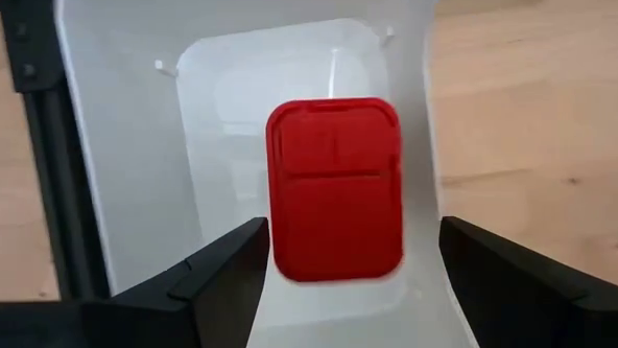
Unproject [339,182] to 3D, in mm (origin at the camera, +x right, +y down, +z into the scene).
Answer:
(11, 3, 118)

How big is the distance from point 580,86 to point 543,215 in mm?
82

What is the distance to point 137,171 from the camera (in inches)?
6.04

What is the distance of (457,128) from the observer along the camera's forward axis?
0.663 ft

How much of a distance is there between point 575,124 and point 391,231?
16.5 centimetres

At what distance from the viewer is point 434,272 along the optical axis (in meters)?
0.209

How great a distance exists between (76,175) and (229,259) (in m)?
0.168

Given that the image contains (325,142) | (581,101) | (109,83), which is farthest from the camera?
(581,101)

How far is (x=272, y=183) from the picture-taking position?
0.397ft

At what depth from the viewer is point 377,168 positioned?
0.384 ft

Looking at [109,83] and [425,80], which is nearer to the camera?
[109,83]

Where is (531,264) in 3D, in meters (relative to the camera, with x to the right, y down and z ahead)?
(0.047, 0.019, 0.069)

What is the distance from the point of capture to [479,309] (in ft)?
0.268

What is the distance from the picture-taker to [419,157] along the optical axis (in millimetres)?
204

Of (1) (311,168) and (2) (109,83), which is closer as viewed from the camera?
(1) (311,168)

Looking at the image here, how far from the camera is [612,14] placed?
0.637 ft

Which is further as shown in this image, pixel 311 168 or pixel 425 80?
pixel 425 80

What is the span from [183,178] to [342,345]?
0.472 ft

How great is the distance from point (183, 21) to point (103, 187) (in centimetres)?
9.3

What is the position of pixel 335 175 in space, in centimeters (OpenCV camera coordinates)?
(0.9, 0.0, 11.8)

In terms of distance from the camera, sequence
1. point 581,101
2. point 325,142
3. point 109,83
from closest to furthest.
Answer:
point 325,142, point 109,83, point 581,101

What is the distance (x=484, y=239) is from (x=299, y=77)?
0.149 meters

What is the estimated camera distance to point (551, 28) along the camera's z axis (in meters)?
0.196
